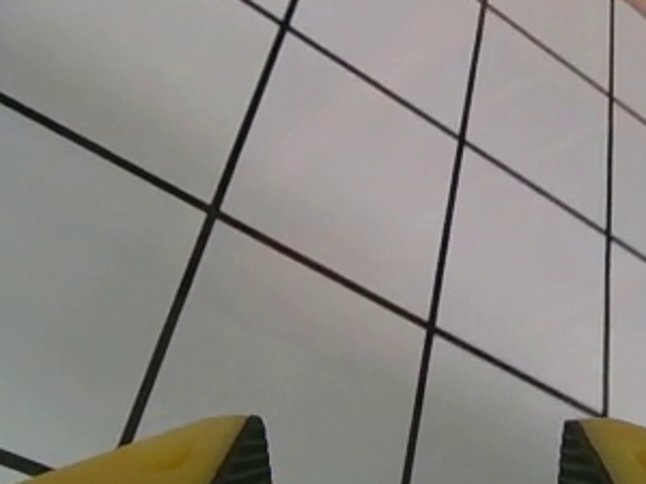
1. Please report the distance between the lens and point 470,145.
397 millimeters
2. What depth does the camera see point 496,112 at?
417 millimeters
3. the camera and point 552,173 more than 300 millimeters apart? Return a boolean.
true
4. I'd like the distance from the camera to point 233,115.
328 millimeters
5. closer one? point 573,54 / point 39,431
point 39,431
